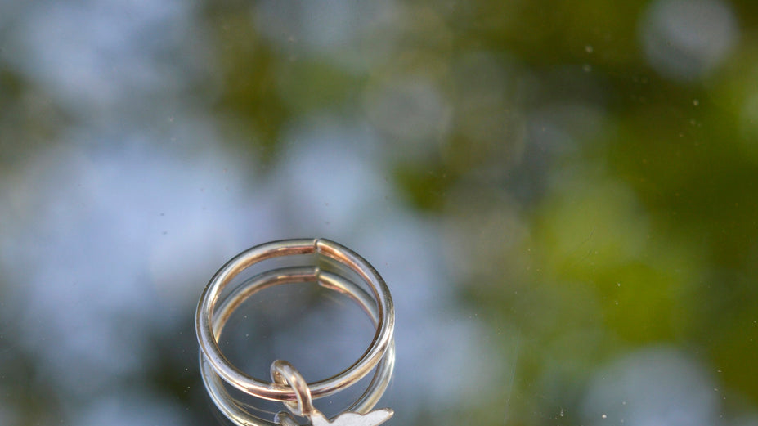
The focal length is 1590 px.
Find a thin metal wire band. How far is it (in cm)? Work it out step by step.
Location: (289, 249)
Edges: (195, 327), (393, 306)
Apparent span = √((393 − 195)² + (327 − 306)²) = 199 px
True span ≈ 1.2 cm
Distance = focal length × true span / apparent span = 1590 × 1.2 / 199 = 9.6 cm
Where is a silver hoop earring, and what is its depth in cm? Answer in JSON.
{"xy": [287, 384], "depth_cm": 9.3}
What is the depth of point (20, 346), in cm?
9.9
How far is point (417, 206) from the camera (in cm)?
10.6
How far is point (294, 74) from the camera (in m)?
0.111
